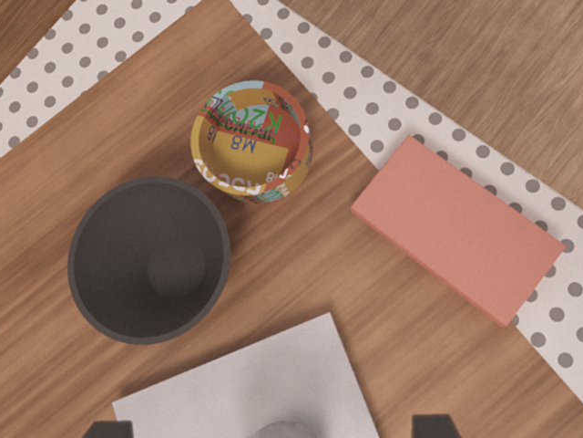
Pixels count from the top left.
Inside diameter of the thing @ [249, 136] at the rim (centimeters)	6 cm
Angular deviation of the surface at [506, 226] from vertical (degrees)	90 degrees
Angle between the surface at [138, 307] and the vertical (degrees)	35 degrees
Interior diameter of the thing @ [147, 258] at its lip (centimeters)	9 cm
